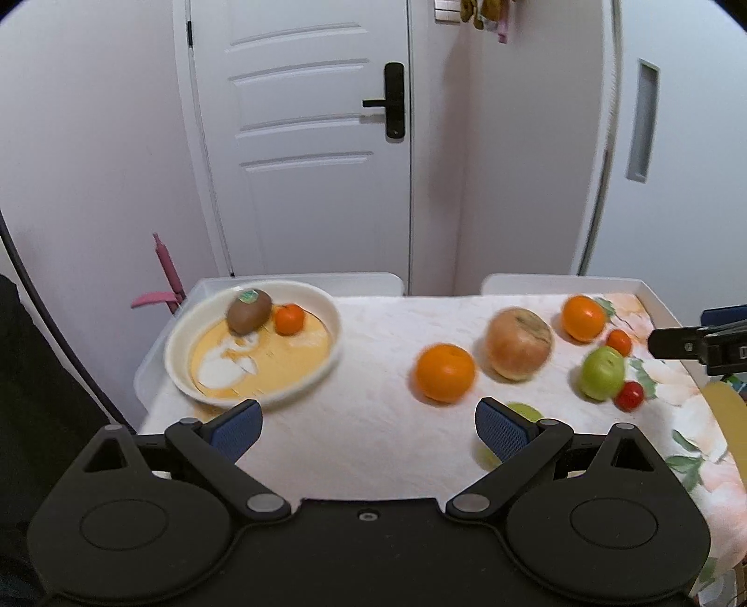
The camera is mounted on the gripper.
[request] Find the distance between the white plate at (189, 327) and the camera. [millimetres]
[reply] Approximately 379 mm.
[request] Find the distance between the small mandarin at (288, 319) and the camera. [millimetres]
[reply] Approximately 384 mm.
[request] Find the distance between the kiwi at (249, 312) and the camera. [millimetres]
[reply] Approximately 386 mm.
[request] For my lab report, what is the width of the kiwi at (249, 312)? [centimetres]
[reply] Approximately 6.4 cm.
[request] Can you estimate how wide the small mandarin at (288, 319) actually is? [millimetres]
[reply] Approximately 38 mm.
